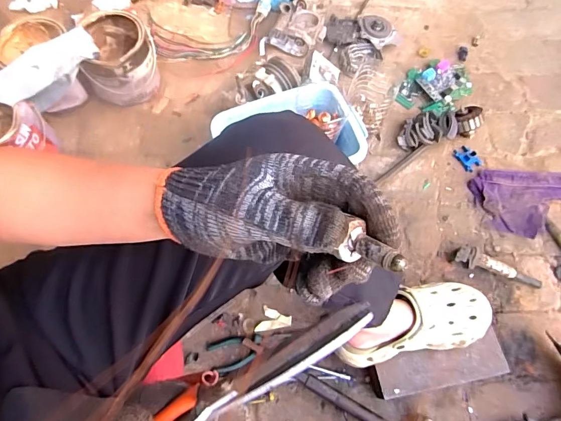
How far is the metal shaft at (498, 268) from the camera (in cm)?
76.0
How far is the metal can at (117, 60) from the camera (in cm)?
89.9
